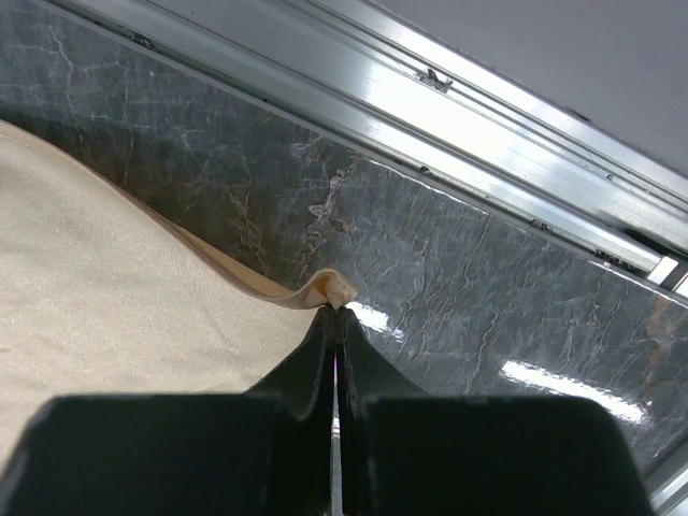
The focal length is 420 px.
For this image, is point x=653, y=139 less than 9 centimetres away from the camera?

No.

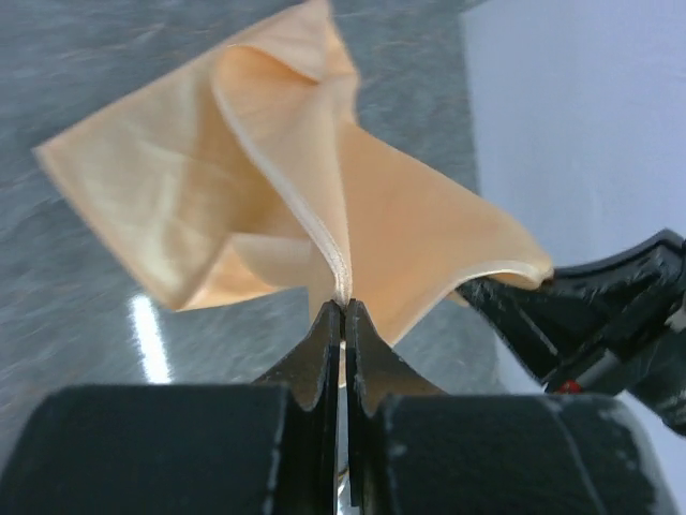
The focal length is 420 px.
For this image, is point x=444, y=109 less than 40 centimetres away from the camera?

No.

